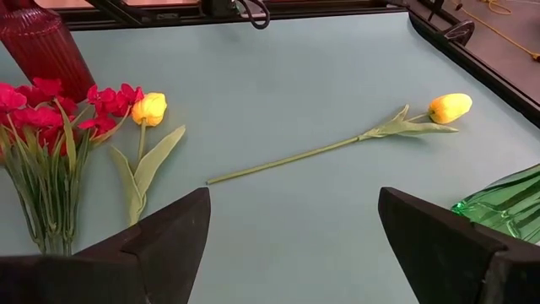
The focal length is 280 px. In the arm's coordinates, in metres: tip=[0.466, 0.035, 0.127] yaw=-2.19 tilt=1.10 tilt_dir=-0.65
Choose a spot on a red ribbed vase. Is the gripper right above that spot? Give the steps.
Red ribbed vase: pixel (38, 42)
Where the gripper would land: (279, 293)
Gap right in the picture ≈ -0.246 m
Gap up in the picture ≈ 0.203 m
Picture right, in the arm's axes = (cos(yaw), sin(yaw)) = (cos(-2.19), sin(-2.19)) = (-0.580, -0.814)
Picture up, in the arm's axes = (-sin(yaw), cos(yaw)) = (0.814, -0.580)
Move = gap right × picture right + gap up × picture up = -0.246 × (-0.580, -0.814) + 0.203 × (0.814, -0.580) = (0.308, 0.083) m
Target = tip + move = (0.466, 0.035) + (0.308, 0.083) = (0.774, 0.118) m
Length of the move = √(0.308² + 0.083²) = 0.319 m
Lined up (within 0.02 m)? 0.319 ≥ 0.02, so no
